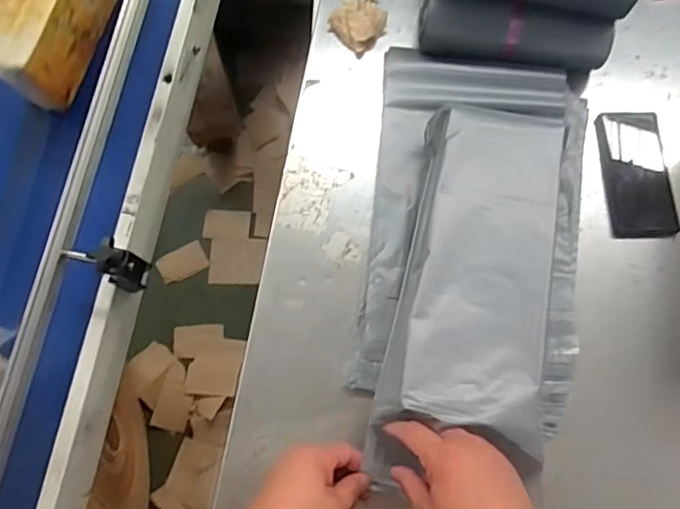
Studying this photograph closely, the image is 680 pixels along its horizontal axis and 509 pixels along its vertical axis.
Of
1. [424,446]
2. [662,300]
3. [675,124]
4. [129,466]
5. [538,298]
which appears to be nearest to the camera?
[424,446]

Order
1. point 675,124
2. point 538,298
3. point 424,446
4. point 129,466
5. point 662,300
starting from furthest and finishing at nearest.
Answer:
1. point 129,466
2. point 675,124
3. point 662,300
4. point 538,298
5. point 424,446

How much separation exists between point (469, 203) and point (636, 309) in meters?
0.25

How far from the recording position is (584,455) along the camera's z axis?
62.3cm

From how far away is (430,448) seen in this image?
0.50 metres

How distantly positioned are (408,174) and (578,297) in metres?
0.25

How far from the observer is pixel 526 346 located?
1.799ft

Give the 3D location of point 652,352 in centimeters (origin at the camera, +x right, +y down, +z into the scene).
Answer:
(35.6, 11.2, 65.5)

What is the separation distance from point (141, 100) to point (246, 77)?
889mm

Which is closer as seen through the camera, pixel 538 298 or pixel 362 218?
pixel 538 298

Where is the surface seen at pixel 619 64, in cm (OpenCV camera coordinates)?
(38.3, -26.1, 77.8)

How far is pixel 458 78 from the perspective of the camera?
2.465 ft

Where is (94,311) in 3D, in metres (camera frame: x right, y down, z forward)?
(-0.360, 0.084, 0.831)

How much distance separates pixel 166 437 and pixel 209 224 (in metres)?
0.57

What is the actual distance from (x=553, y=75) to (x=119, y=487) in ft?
3.67

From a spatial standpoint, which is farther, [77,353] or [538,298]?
[77,353]

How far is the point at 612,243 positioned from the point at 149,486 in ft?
3.84

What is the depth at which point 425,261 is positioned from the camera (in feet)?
1.91

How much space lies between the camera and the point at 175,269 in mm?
1517

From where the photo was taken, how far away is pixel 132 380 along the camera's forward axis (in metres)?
1.41

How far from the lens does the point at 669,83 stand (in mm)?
770

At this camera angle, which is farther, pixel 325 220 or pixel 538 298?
pixel 325 220

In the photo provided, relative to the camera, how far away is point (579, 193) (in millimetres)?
709
